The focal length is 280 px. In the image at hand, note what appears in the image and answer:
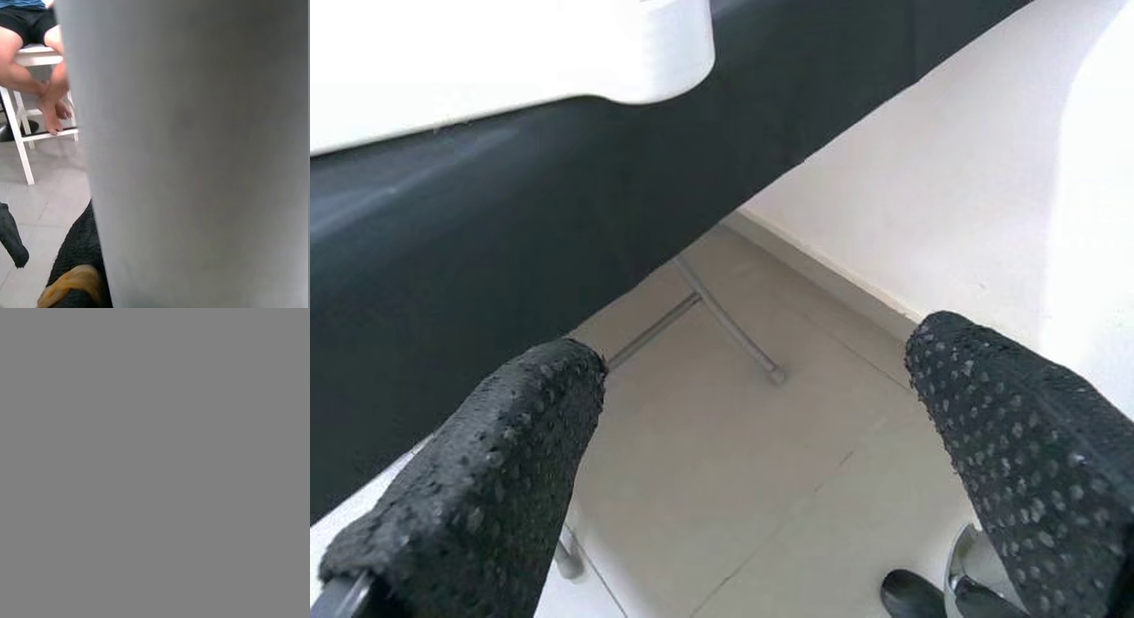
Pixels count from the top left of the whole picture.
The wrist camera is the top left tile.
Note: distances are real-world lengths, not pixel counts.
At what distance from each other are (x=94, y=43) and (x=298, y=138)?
0.036 metres

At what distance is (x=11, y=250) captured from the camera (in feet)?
0.737

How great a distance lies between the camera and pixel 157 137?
0.154 ft

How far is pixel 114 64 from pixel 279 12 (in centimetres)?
2.5

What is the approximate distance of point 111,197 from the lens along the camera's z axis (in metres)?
0.057

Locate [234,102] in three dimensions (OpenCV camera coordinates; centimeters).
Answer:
(1.2, -0.8, 4.2)

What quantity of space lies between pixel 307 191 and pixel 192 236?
23 mm

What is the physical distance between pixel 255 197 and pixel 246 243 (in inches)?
0.41

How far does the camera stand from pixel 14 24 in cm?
106.0

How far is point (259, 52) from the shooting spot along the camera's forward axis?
0.039m

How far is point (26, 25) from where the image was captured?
3.602 feet

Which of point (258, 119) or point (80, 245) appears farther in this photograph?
point (80, 245)

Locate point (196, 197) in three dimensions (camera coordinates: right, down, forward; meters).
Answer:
(0.008, 0.008, 0.050)

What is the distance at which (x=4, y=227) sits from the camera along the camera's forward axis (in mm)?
228

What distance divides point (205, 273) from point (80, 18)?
54mm

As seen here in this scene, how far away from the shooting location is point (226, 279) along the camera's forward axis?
0.190 feet

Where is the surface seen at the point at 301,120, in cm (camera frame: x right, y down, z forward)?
(2.3, -0.5, 4.3)

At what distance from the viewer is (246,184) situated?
48 mm

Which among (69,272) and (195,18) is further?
(69,272)

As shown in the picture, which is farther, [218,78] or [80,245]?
[80,245]
